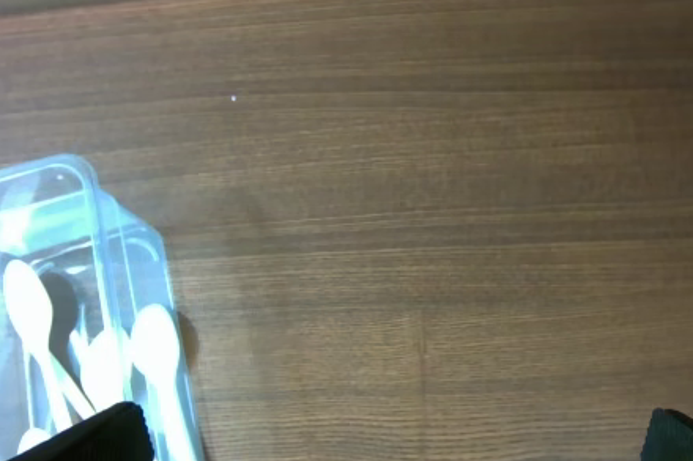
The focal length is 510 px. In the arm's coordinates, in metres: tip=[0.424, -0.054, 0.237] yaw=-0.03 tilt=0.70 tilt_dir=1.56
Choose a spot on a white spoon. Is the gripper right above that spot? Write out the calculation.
White spoon: at (27, 299)
Spot straight below the gripper: (404, 399)
Offset right in the image ~ -0.256 m
Offset up in the image ~ 0.062 m
Image right, in the arm's axes = (cos(yaw), sin(yaw)) = (cos(-0.03), sin(-0.03)) = (1.000, -0.030)
Image up, in the arm's axes = (-sin(yaw), cos(yaw)) = (0.030, 1.000)
Move = offset right * image right + offset up * image up = -0.256 * (1.000, -0.030) + 0.062 * (0.030, 1.000) = (-0.254, 0.070) m
Goal = tip + move = (0.424, -0.054) + (-0.254, 0.070) = (0.170, 0.016) m
Distance to move = sqrt((-0.254)**2 + 0.070**2) = 0.263 m
Lined up (within 0.02 m)? 0.263 >= 0.02, so no
